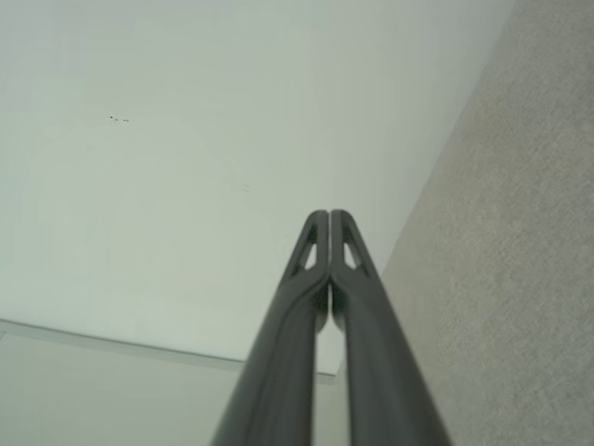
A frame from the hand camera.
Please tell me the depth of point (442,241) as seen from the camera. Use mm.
The camera is 343 mm from point (442,241).
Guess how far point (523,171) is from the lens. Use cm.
I'd estimate 23.8 cm.
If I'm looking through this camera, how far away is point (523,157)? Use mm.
About 241 mm.
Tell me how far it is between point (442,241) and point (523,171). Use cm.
Straight line: 11.8 cm.
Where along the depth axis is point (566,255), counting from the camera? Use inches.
The camera is 7.5 in from point (566,255).
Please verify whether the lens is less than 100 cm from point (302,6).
yes
